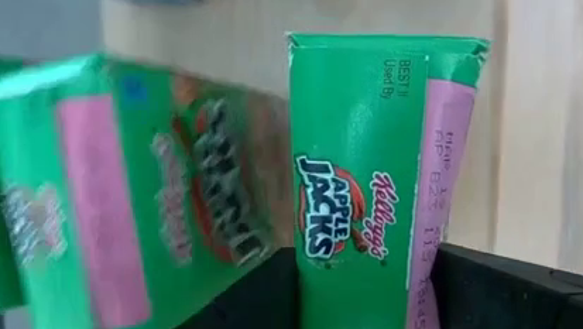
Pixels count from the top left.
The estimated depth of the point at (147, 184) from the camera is 12.1 cm.
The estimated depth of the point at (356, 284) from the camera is 9.1 cm.
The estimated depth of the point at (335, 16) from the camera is 21.6 cm.
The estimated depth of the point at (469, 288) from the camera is 7.7 cm.
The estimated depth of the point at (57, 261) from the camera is 11.5 cm.
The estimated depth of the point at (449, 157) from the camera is 8.7 cm.
